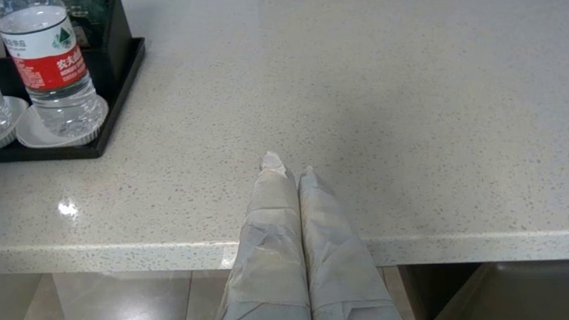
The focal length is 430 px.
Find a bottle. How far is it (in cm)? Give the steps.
Location: (24, 2)
Endpoints: (15, 63), (75, 38)
Span in pixels = √((75 - 15)² + (63 - 38)²) = 65 px
Actual span ≈ 6.0 cm
Depth = focal length · actual span / span in pixels = 430 · 6.0 / 65 = 39.7 cm
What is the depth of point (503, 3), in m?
0.636
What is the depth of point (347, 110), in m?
0.481
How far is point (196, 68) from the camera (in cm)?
55.9
